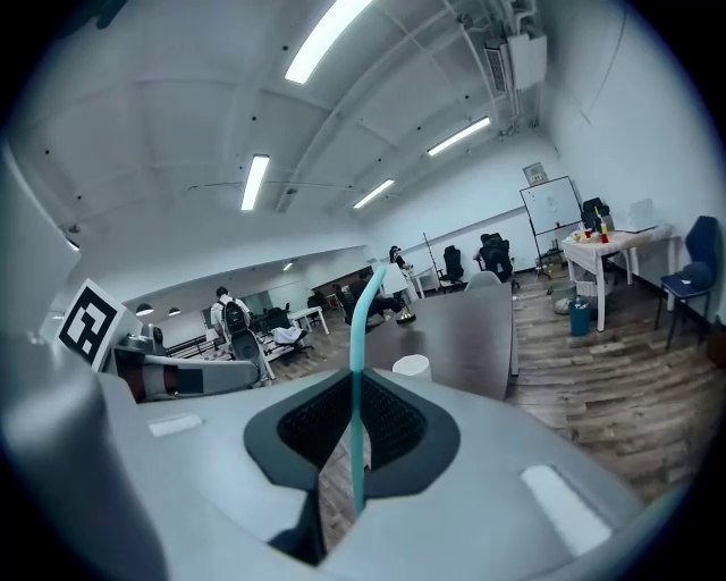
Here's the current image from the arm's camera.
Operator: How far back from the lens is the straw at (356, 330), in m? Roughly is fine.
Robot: roughly 0.11 meters
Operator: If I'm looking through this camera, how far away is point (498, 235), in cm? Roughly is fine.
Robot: roughly 228 centimeters
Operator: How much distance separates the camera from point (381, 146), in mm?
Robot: roughly 2731 millimeters
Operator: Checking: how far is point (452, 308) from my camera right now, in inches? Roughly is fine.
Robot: roughly 38 inches
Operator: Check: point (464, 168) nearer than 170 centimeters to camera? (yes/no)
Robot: no
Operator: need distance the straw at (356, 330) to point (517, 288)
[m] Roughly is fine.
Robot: roughly 3.57 meters
